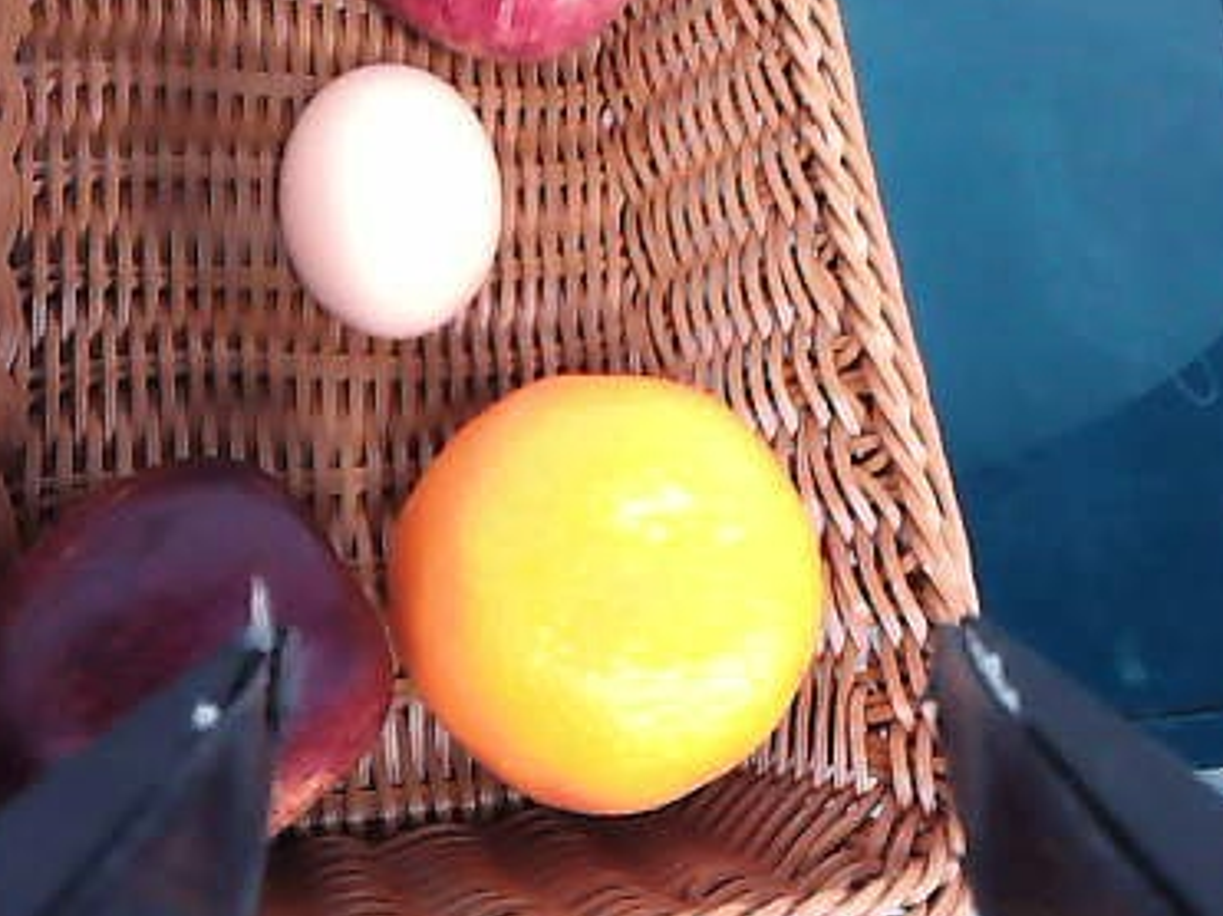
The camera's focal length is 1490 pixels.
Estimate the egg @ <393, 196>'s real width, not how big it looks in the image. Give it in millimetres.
42 mm, roughly.
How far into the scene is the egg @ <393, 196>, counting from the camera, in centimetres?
I'd estimate 28 cm.
